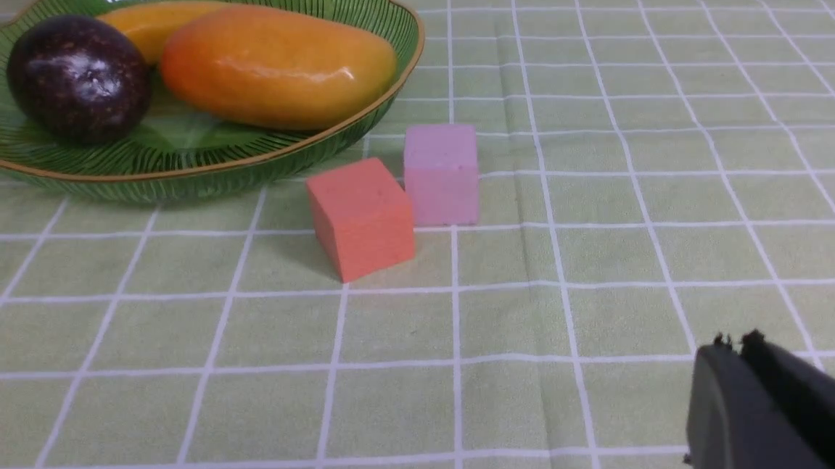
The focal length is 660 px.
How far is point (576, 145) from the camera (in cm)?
36.9
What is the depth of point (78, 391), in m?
0.25
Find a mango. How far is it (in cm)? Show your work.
Position in the image: (278, 69)
Edges: (164, 47), (385, 91)
Size in the image = √((385 - 164)² + (91 - 47)²) = 225 px
True size ≈ 11.9 cm
Depth = focal length · true size / size in the image = 660 · 11.9 / 225 = 34.9 cm
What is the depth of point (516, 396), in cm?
25.0
